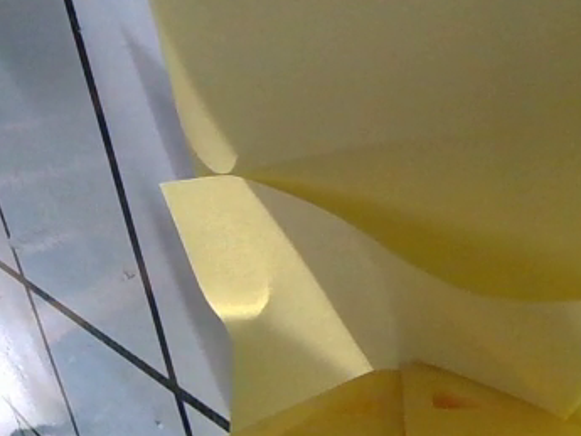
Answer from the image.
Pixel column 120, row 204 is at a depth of 15.2 cm.
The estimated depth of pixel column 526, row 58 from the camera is 6.0 cm.
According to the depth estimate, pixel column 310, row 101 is 8.7 cm from the camera.
